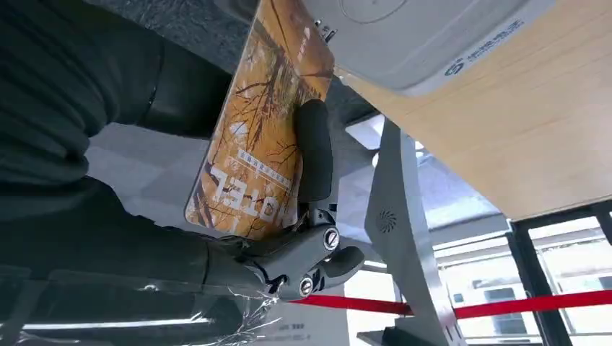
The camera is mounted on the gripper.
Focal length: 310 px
What depth would a depth sensor at the camera report for pixel (572, 173)? Roughly is fine.

The depth is 14 inches.

What depth would a depth sensor at the camera report for the white card sensor at (418, 37)? Roughly is fine.

The depth is 5 inches.

What depth would a depth sensor at the camera report for pixel (224, 50)? Roughly is fine.

The depth is 42 inches.

What depth would a depth sensor at the camera report for pixel (437, 188)? Roughly is fine.

The depth is 98 inches.

What depth would a depth sensor at the camera report for pixel (473, 296)? Roughly is fine.

The depth is 138 inches.

What depth would a depth sensor at the camera report for pixel (386, 207)? Roughly is fine.

The depth is 51 inches.

Pixel (347, 191) and pixel (567, 66): which one is nearer to the camera?

That's pixel (567, 66).

How far is the white card sensor at (418, 37) located from pixel (572, 173)? Roughly is fine.

It's about 14 inches.

